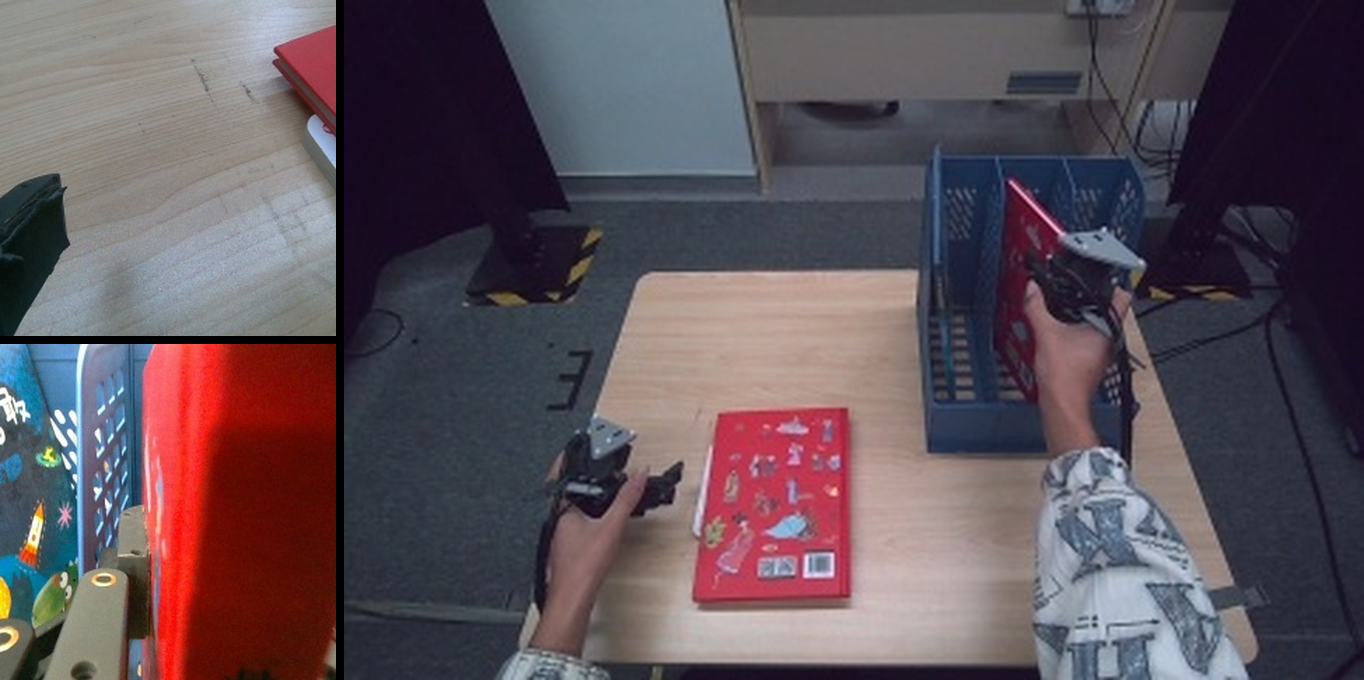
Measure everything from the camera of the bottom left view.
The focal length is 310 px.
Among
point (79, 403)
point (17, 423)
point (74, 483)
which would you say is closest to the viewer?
point (79, 403)

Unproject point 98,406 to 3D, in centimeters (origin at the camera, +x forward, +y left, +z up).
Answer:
(13.6, 3.2, 4.8)

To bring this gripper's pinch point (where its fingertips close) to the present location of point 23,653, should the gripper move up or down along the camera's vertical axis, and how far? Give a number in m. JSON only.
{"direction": "down", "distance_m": 0.021}

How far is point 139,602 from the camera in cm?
9.2

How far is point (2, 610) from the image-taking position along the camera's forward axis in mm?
162

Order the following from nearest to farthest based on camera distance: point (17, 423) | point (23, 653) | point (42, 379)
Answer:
point (23, 653), point (17, 423), point (42, 379)

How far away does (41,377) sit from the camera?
19.4 centimetres

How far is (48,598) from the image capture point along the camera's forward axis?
20.5 cm

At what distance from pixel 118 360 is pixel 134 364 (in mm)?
28

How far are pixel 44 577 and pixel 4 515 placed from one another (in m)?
0.06

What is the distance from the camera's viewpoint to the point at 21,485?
17.8cm

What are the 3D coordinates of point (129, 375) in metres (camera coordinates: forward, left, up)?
(0.183, 0.024, 0.083)

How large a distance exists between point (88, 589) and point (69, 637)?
16 mm

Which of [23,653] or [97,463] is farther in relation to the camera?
[97,463]

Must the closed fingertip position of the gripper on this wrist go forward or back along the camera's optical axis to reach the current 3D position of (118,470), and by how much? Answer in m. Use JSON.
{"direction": "forward", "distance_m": 0.068}

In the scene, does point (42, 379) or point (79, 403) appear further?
point (42, 379)

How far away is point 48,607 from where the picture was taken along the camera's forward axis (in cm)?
20.5

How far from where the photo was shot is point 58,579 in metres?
0.22

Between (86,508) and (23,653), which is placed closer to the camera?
(23,653)

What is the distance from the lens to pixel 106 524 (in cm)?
16.7

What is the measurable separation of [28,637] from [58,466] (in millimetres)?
174

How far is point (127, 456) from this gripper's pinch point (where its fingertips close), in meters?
0.10

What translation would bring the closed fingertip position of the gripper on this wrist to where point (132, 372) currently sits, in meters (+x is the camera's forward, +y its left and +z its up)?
(0.073, 0.019, 0.092)

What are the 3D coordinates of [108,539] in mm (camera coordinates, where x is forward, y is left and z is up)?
(173, 35, -16)

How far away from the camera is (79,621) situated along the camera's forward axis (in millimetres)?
63

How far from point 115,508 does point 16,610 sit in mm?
86

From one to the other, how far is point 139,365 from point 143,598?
0.15 m
